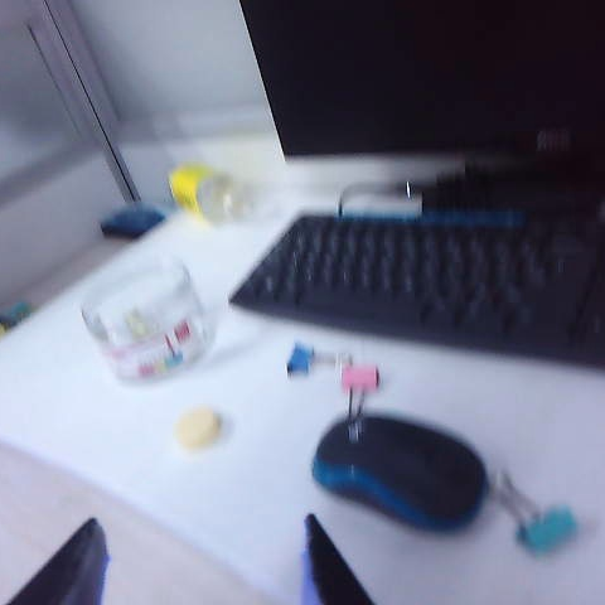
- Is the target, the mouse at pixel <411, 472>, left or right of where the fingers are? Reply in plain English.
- In this image, the mouse at pixel <411, 472> sits on the gripper's right.
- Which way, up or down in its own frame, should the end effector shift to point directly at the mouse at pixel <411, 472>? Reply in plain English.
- In the gripper frame, pointing straight at the mouse at pixel <411, 472> requires the gripper to move down.
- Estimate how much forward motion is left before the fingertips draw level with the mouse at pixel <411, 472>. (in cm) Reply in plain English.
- Moving straight along its axis, the tool tip reaches the level of the mouse at pixel <411, 472> after 15.1cm.
